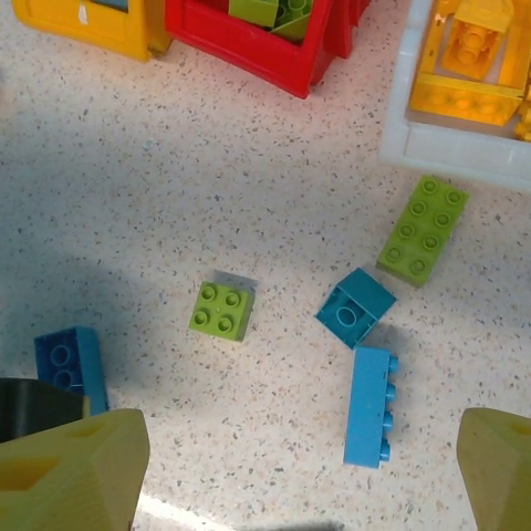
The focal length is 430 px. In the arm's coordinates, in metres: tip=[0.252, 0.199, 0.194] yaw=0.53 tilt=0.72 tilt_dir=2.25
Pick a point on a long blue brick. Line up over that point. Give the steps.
Long blue brick: pixel (371, 405)
Where the gripper would land: (340, 398)
Gap right in the picture ≈ 0.018 m
Gap up in the picture ≈ -0.003 m
Picture right, in the arm's axes = (cos(yaw), sin(yaw)) = (cos(0.53), sin(0.53)) = (0.863, 0.506)
Picture up, in the arm's axes = (-sin(yaw), cos(yaw)) = (-0.506, 0.863)
Move = gap right × picture right + gap up × picture up = 0.018 × (0.863, 0.506) + (-0.003) × (-0.506, 0.863) = (0.017, 0.007) m
Target = tip + move = (0.252, 0.199) + (0.017, 0.007) = (0.269, 0.206) m
Length of the move = √(0.017² + 0.007²) = 0.018 m
Lined up already (within 0.02 m)? 0.018 < 0.02, so yes
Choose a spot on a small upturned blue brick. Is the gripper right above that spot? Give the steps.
Small upturned blue brick: pixel (355, 308)
Where the gripper would land: (340, 398)
Gap right in the picture ≈ 0.011 m
Gap up in the picture ≈ 0.051 m
Picture right, in the arm's axes = (cos(yaw), sin(yaw)) = (cos(0.53), sin(0.53)) = (0.863, 0.506)
Picture up, in the arm's axes = (-sin(yaw), cos(yaw)) = (-0.506, 0.863)
Move = gap right × picture right + gap up × picture up = 0.011 × (0.863, 0.506) + 0.051 × (-0.506, 0.863) = (-0.016, 0.050) m
Target = tip + move = (0.252, 0.199) + (-0.016, 0.050) = (0.236, 0.249) m
Length of the move = √((-0.016)² + 0.050²) = 0.052 m
Lined up (within 0.02 m)? 0.052 ≥ 0.02, so no
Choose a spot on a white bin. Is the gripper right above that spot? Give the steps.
White bin: pixel (471, 149)
Where the gripper would land: (340, 398)
Gap right in the picture ≈ 0.082 m
Gap up in the picture ≈ 0.138 m
Picture right, in the arm's axes = (cos(yaw), sin(yaw)) = (cos(0.53), sin(0.53)) = (0.863, 0.506)
Picture up, in the arm's axes = (-sin(yaw), cos(yaw)) = (-0.506, 0.863)
Move = gap right × picture right + gap up × picture up = 0.082 × (0.863, 0.506) + 0.138 × (-0.506, 0.863) = (0.001, 0.161) m
Target = tip + move = (0.252, 0.199) + (0.001, 0.161) = (0.253, 0.360) m
Length of the move = √(0.001² + 0.161²) = 0.161 m
Lined up (within 0.02 m)? 0.161 ≥ 0.02, so no
